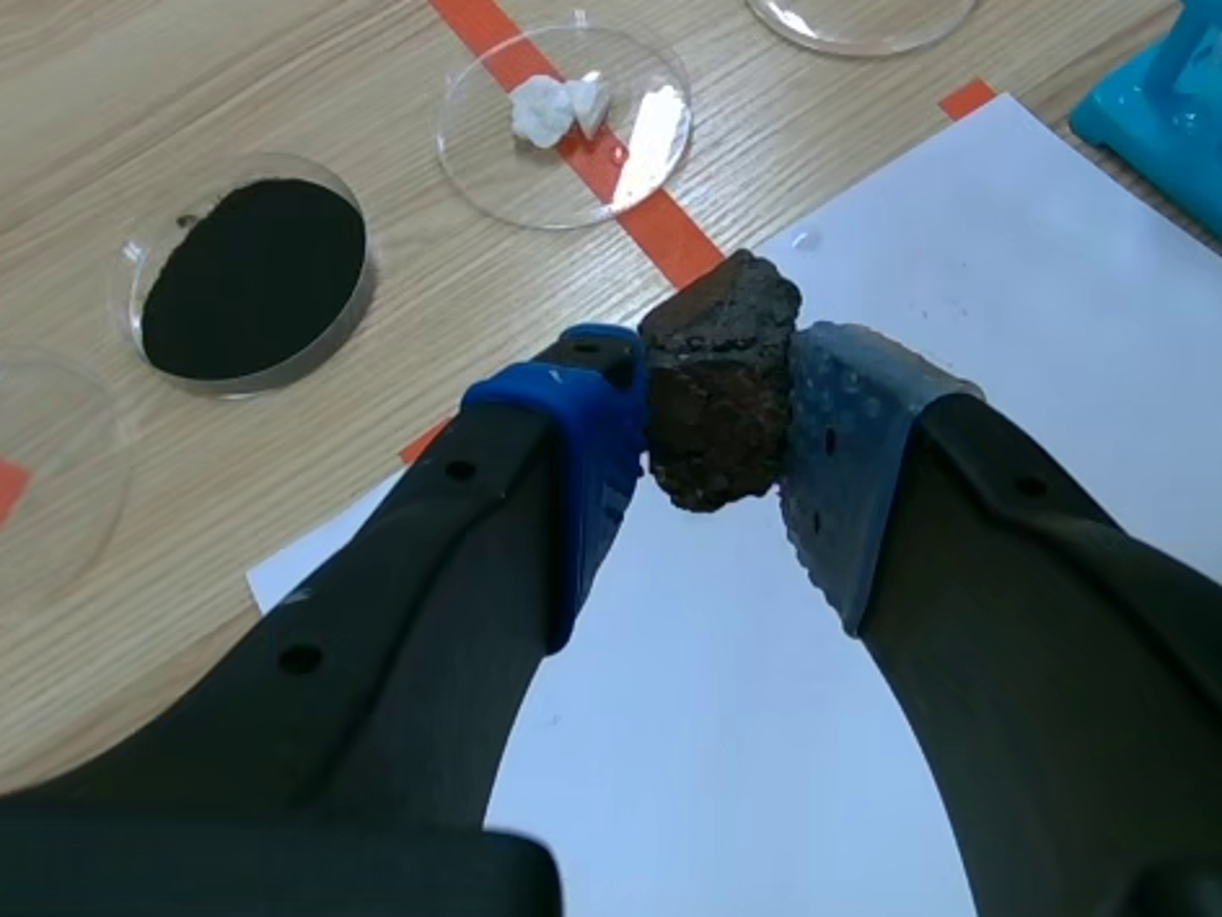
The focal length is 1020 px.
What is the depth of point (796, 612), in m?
0.283
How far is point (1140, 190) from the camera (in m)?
0.330
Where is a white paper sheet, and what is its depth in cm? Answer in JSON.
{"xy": [713, 762], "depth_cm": 26.9}
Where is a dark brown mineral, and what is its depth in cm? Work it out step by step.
Position in the image: (721, 340)
Opposite edges: (654, 375), (788, 388)
Size in pixels = √((788 - 654)² + (388 - 375)²) = 135 px
Actual size ≈ 1.9 cm
Distance = focal length · actual size / size in pixels = 1020 · 1.9 / 135 = 14.4 cm
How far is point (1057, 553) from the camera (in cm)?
9.1
